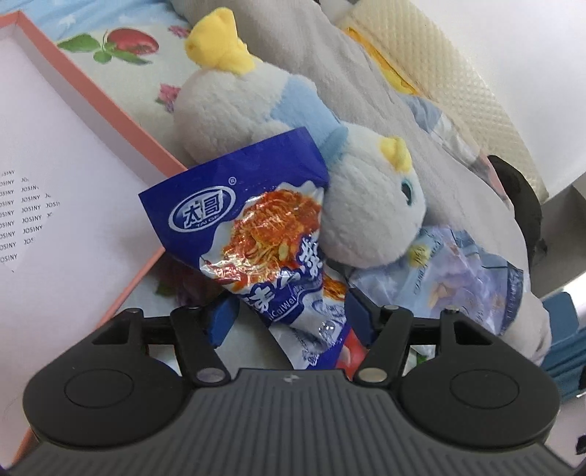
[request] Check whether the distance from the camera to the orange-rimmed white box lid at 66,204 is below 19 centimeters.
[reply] Yes.
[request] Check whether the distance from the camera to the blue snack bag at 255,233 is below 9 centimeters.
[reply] No.
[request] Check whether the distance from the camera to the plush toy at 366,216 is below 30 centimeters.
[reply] Yes.
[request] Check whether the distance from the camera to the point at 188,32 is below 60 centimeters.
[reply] Yes.
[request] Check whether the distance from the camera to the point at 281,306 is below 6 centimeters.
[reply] No.
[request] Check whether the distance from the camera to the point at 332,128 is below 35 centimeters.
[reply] Yes.
